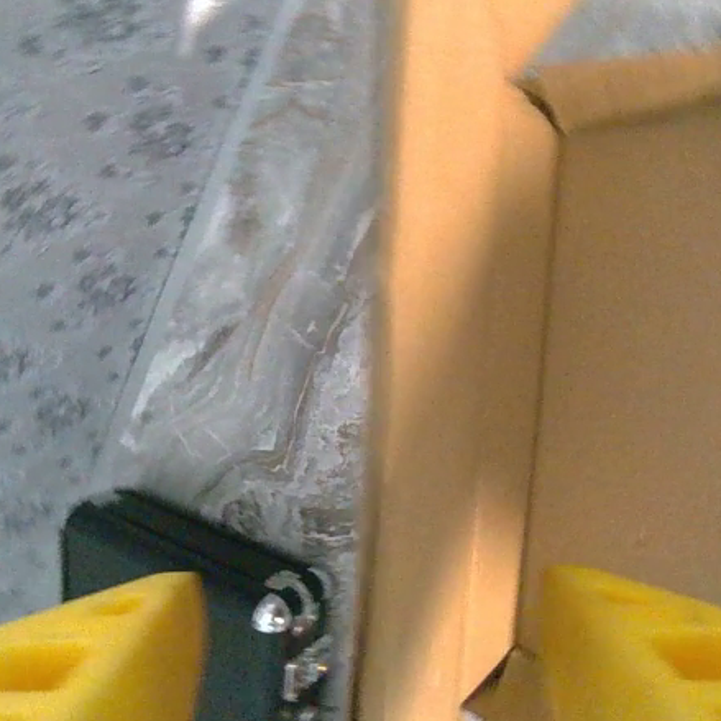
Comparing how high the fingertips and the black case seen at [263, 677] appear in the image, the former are higher.
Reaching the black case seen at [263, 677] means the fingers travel 57mm to the left, 251mm down and 185mm forward.
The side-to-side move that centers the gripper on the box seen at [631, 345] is 117mm to the right.
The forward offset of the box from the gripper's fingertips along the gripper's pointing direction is 185mm.
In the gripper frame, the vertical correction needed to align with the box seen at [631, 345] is 42mm down.
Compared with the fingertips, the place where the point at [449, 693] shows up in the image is lower.
